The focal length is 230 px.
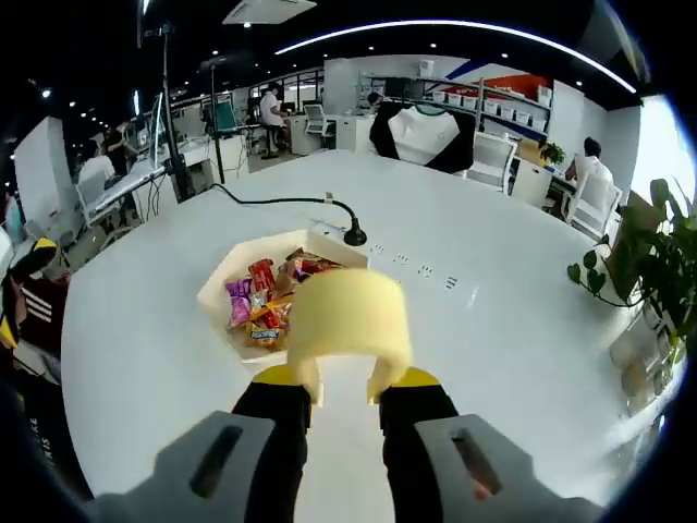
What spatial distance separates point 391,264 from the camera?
330mm

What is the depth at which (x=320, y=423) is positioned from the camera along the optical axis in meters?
0.160

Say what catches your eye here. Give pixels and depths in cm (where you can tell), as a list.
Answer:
- plug [354, 234]: 35.8 cm
- tray [218, 286]: 26.0 cm
- black cable [272, 201]

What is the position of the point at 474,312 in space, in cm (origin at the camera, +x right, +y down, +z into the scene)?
(16.4, 6.7, 25.4)

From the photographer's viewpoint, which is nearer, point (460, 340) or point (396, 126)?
point (460, 340)

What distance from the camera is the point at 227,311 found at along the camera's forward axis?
0.246 meters

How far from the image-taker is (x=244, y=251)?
12.24 inches

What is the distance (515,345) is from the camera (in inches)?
8.17

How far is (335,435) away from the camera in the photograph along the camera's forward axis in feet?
0.496

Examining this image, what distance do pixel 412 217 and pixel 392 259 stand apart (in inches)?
6.12

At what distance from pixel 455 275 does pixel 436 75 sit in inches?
202.97

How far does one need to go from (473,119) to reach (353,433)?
3.292 feet

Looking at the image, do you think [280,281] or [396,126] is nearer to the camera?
[280,281]

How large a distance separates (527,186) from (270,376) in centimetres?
261.2

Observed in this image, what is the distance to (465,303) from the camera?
10.52 inches

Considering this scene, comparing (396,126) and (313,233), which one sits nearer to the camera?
(313,233)

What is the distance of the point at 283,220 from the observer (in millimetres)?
432

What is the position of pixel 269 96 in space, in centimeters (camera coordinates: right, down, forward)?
(-129.3, -277.3, 301.0)
